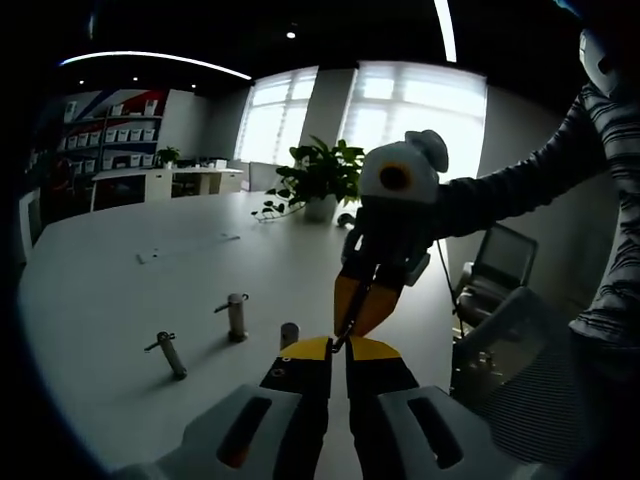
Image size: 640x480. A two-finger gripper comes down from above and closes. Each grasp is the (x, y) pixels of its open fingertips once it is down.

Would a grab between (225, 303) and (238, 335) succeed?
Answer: Yes

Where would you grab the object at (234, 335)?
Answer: [[201, 330], [255, 306]]

